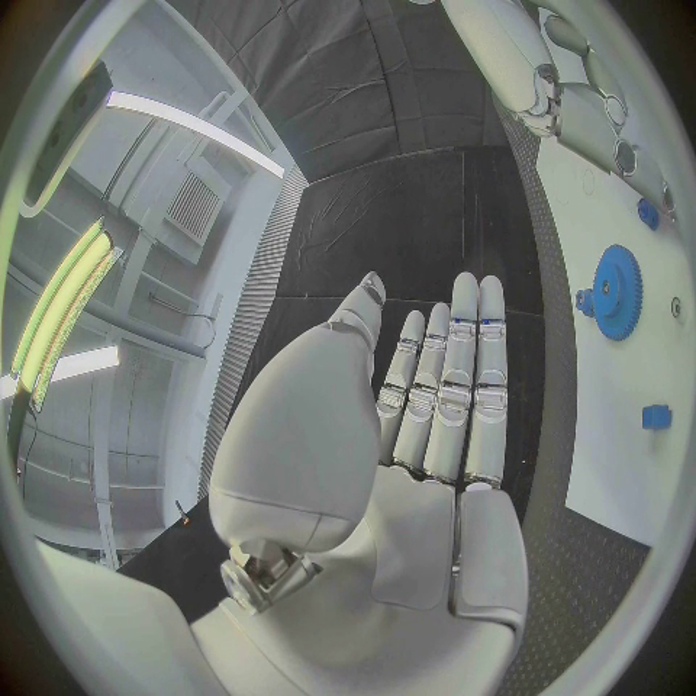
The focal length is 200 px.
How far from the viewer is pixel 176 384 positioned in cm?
153.8

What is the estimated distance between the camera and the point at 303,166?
1.116m

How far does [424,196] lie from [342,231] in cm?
43.0

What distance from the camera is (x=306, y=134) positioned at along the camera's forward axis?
932mm

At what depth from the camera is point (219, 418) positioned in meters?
1.132

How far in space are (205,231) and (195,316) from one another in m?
0.707

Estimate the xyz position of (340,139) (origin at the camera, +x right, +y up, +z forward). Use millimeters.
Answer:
(-64, 1039, 943)

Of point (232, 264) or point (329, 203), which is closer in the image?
point (329, 203)

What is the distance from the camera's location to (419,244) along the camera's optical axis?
0.749 meters

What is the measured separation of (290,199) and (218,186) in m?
1.059

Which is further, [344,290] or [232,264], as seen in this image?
[232,264]

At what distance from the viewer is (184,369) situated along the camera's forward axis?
1502 millimetres

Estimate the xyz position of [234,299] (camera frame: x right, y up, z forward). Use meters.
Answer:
(-0.891, 0.316, 1.334)

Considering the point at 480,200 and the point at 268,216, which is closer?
the point at 480,200

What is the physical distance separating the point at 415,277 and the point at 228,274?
1.534 metres

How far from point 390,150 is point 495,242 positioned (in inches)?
30.39

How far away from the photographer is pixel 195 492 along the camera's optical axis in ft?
3.682

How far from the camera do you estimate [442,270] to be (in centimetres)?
68.7

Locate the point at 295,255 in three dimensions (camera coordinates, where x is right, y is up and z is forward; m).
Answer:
(-0.322, 0.442, 1.067)

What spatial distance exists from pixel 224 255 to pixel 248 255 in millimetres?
474

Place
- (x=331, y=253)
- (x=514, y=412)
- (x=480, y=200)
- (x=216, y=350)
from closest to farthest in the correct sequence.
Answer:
(x=514, y=412) < (x=480, y=200) < (x=331, y=253) < (x=216, y=350)

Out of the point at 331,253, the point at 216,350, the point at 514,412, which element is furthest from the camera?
the point at 216,350

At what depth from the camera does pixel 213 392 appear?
1.217 meters
